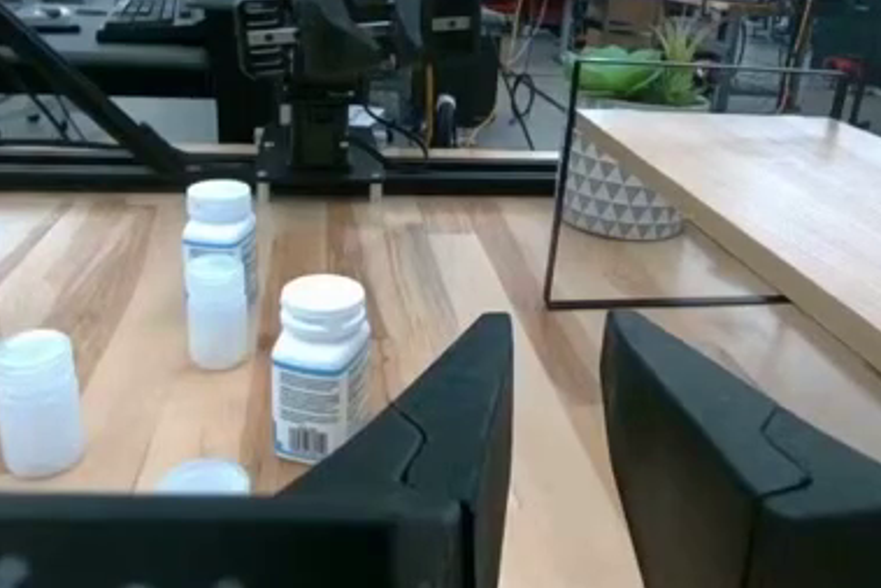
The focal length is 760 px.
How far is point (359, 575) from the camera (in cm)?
3.6
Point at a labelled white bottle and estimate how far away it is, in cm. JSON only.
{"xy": [321, 352], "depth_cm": 35.0}
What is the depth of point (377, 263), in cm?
61.0
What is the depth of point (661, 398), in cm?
8.3
